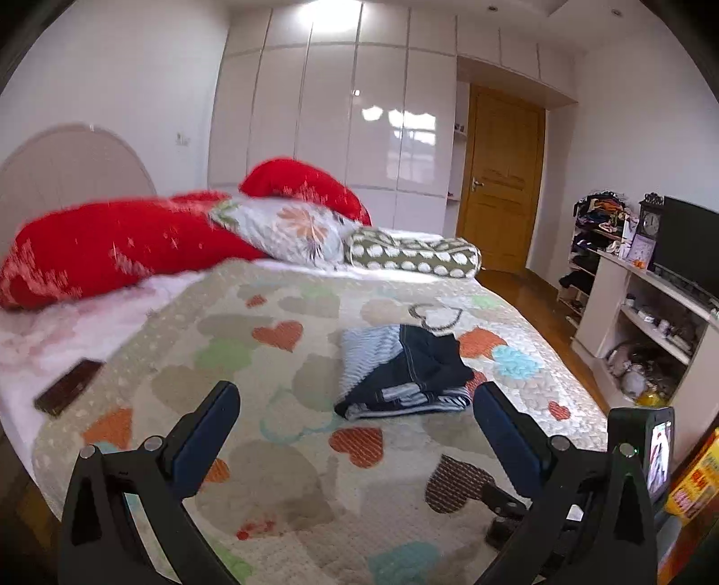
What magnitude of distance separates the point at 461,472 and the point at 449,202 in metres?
2.90

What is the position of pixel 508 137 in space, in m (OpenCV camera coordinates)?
(1.691, -1.840, 2.353)

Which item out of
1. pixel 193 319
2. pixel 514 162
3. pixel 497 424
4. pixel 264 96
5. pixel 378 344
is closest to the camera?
pixel 497 424

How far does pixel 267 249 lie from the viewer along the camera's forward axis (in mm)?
796

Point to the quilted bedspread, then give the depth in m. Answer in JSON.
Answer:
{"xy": [288, 432], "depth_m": 0.281}

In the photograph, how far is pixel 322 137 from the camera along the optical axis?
1.97 meters

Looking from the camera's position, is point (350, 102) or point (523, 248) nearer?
point (350, 102)

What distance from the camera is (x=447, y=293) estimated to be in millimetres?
705

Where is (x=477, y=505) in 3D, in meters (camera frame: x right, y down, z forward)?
(0.118, 0.197, 0.196)

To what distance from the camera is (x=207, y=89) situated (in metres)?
1.64

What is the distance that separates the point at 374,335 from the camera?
399mm

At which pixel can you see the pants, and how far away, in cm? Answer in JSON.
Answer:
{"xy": [407, 371], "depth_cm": 32.5}

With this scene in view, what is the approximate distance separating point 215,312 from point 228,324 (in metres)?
0.06

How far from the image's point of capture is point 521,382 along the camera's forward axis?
1.235 ft

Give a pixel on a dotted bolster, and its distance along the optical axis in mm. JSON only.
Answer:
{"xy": [414, 254], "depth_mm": 808}

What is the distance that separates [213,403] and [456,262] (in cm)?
81.1

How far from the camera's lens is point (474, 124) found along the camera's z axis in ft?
7.65

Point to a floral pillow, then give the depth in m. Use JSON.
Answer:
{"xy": [288, 227], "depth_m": 0.781}

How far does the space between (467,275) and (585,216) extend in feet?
5.65

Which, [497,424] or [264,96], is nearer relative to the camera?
[497,424]

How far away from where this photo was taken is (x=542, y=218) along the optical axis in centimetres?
258.0
